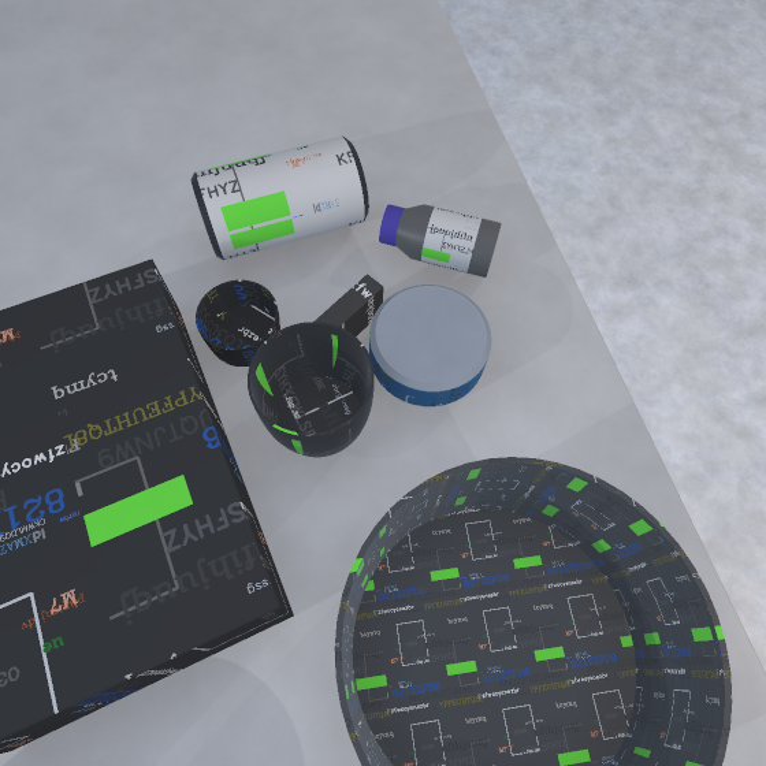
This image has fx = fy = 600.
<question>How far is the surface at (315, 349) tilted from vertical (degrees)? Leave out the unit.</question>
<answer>5</answer>
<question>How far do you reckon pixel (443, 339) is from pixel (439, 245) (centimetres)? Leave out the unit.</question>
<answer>8</answer>
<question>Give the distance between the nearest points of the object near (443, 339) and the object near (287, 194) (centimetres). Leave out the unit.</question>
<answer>7</answer>
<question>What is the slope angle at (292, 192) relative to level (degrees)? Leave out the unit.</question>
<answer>38</answer>
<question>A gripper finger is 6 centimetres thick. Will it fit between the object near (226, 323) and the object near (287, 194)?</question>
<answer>No</answer>
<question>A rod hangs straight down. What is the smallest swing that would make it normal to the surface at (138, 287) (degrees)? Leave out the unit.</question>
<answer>0</answer>
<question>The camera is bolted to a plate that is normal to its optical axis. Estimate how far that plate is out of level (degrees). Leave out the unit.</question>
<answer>25</answer>
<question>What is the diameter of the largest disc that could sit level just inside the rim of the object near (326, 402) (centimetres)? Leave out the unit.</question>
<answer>7</answer>
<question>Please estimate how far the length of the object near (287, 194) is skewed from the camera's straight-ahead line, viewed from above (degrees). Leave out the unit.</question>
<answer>68</answer>
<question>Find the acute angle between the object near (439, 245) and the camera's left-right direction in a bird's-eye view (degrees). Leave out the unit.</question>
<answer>17</answer>
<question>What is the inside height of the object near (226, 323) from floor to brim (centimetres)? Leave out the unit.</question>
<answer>3</answer>
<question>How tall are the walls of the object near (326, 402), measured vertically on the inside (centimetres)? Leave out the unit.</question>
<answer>6</answer>
